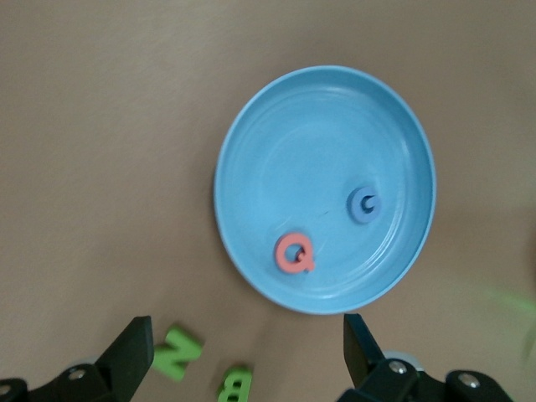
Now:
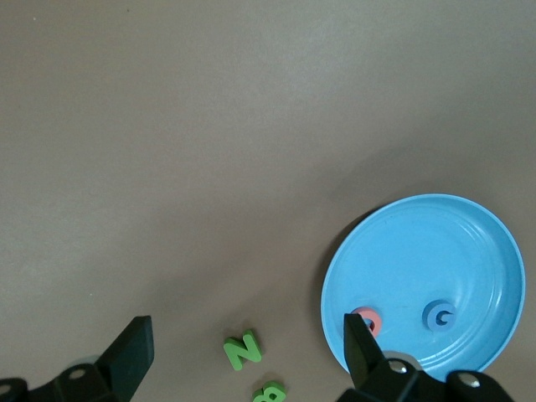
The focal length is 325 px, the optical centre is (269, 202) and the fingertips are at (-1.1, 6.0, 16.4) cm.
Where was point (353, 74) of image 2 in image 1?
out of view
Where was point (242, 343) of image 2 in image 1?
[167, 346]
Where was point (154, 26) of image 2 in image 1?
out of view
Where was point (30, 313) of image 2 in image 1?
out of view
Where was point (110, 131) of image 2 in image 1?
out of view
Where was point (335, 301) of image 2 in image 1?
[250, 243]
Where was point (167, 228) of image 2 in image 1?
out of view
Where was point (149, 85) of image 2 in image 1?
out of view
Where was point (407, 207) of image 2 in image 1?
[272, 104]
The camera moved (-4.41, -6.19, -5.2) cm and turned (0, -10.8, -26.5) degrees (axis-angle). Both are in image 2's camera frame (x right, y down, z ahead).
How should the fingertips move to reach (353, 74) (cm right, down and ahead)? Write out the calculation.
Same point in image 1: out of view, so can't triangulate
Estimated depth ≈ 28.9 cm
Right of the camera = (x - centre x) * depth / focal length = (353 - 269) * 28.9 / 325 = 7.5 cm
Down from the camera = (y - centre y) * depth / focal length = (74 - 202) * 28.9 / 325 = -11.4 cm
From the fingertips = (right, down, depth) - fingertips = (7.5, -11.4, 28.9) - (-1.1, 6.0, 16.4) = (8.6, -17.4, 12.5) cm
If I closed now, would that point be between the fingertips? no
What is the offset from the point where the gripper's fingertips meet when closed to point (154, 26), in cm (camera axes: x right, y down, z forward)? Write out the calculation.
Same point in image 1: out of view, so can't triangulate
Estimated depth ≈ 27.1 cm
Right of the camera ≈ -9.7 cm
Down from the camera ≈ -14.8 cm
From the fingertips = (right, down, depth) - fingertips = (-9.7, -14.8, 27.1) - (-1.1, 6.0, 16.4) = (-8.6, -20.8, 10.7) cm
If I closed now, would that point be between the fingertips? no
